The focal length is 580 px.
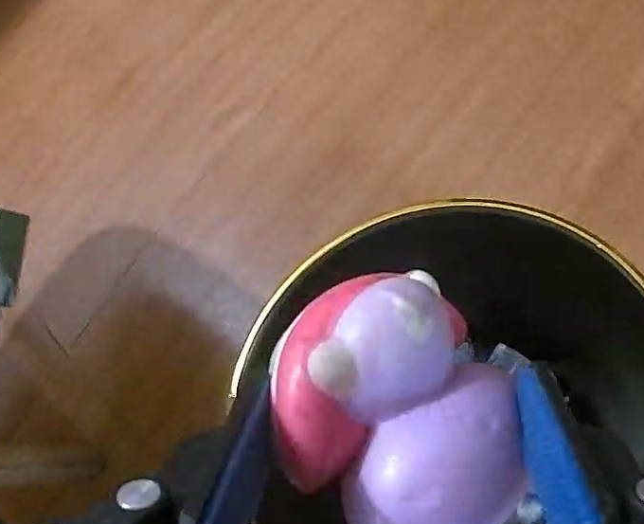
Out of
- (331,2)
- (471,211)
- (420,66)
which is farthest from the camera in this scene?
(331,2)

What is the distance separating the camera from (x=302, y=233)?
624 millimetres

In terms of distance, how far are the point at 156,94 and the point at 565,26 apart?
557 millimetres

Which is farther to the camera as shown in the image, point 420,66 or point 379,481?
point 420,66

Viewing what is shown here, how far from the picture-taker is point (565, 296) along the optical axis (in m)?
0.324

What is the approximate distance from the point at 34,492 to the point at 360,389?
661 millimetres

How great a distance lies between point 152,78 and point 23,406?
485 mm

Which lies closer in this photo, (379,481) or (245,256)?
(379,481)

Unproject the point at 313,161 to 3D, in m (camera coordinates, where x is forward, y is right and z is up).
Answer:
(0.655, -0.010, 0.114)

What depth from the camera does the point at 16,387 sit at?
2.182 ft

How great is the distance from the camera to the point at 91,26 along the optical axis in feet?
2.959

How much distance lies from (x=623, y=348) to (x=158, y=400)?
0.474 metres

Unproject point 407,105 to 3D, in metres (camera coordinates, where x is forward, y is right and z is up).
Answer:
(0.649, 0.097, 0.180)

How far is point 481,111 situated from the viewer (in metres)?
0.619

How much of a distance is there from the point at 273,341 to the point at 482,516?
22.3cm

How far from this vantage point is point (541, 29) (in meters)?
0.643

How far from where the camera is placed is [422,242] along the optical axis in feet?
1.085

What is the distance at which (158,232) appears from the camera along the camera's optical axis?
681 millimetres

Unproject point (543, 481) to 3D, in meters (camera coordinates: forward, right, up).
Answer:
(0.091, 0.037, -0.039)

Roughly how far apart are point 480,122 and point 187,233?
0.358 meters

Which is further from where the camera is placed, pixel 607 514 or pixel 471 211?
pixel 471 211

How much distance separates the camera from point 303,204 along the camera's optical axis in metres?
0.638

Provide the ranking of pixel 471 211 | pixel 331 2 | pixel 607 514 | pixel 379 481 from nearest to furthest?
pixel 607 514, pixel 379 481, pixel 471 211, pixel 331 2
